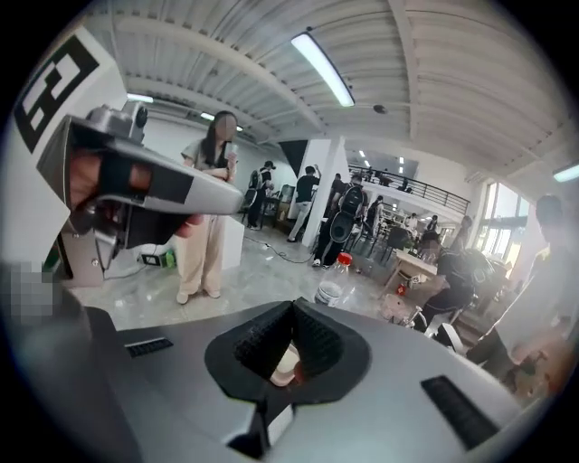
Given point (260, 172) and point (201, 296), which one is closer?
point (201, 296)

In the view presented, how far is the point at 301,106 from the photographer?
2.08 meters

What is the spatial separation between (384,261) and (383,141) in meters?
2.53

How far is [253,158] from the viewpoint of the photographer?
4.75 m

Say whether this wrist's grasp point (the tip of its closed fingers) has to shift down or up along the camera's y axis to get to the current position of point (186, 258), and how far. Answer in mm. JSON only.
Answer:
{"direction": "down", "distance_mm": 138}

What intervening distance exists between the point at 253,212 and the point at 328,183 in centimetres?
194.5

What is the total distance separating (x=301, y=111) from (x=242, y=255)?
2.91 m

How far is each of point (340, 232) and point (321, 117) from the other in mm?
2579

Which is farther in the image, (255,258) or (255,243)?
(255,243)

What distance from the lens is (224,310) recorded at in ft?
3.53

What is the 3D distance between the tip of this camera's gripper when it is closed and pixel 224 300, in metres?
1.39

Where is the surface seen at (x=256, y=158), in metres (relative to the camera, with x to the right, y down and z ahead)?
(-1.424, -2.918, 4.802)

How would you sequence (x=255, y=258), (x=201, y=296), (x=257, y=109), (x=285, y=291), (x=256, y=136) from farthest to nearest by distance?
(x=256, y=136) > (x=257, y=109) > (x=255, y=258) > (x=285, y=291) > (x=201, y=296)

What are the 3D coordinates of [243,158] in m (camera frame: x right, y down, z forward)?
(-1.845, -2.818, 4.566)

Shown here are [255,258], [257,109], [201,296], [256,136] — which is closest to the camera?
[201,296]

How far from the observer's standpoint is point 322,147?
3362mm

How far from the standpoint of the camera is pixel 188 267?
0.95m

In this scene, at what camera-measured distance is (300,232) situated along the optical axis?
3.67 m

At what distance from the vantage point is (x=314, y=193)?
10.366 ft

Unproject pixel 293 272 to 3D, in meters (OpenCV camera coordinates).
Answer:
(0.001, 0.596, 2.096)

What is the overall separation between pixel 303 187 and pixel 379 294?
269.3 cm

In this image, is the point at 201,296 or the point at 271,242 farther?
the point at 271,242

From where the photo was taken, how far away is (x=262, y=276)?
176.9cm

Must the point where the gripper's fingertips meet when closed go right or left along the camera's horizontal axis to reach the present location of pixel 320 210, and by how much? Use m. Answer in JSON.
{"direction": "right", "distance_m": 0.639}

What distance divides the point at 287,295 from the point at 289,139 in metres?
4.11

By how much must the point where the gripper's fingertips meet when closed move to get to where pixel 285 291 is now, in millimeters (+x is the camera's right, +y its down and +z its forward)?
(-92, 649, 1506)

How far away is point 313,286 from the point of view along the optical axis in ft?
6.18
